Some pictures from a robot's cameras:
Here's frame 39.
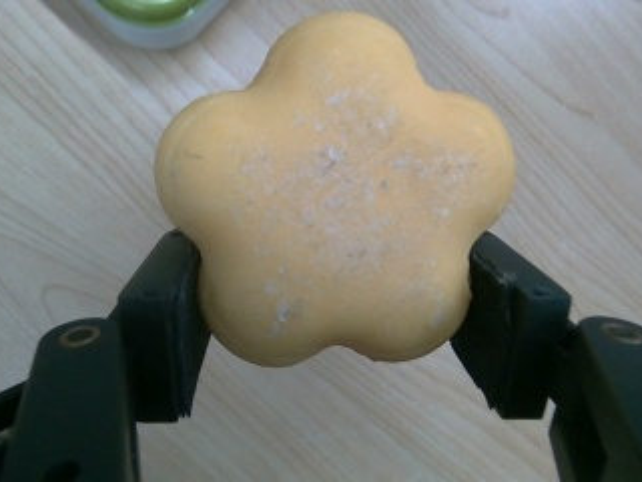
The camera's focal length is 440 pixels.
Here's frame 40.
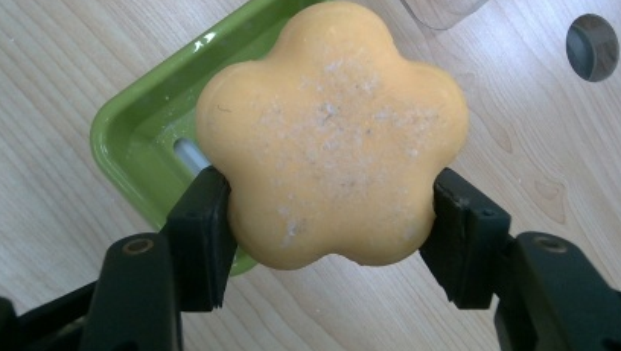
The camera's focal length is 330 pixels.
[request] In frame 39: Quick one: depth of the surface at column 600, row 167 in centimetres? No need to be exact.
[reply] 21 cm
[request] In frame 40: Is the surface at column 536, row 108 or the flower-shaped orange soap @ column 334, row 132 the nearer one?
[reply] the flower-shaped orange soap @ column 334, row 132
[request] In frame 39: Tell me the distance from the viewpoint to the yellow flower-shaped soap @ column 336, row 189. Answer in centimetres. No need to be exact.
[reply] 7 cm
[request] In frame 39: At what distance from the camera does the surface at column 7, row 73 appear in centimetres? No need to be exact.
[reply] 15 cm
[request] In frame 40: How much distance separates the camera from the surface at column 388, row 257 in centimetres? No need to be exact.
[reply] 8 cm
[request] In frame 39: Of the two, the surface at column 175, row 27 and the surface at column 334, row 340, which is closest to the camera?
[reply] the surface at column 334, row 340
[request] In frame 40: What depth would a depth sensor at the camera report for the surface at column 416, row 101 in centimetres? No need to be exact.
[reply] 7 cm
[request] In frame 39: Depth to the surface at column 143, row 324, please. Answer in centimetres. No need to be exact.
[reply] 6 cm
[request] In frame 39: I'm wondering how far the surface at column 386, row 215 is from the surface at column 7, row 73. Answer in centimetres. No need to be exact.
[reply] 16 cm
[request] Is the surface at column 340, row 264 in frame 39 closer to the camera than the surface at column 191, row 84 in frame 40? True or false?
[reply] true
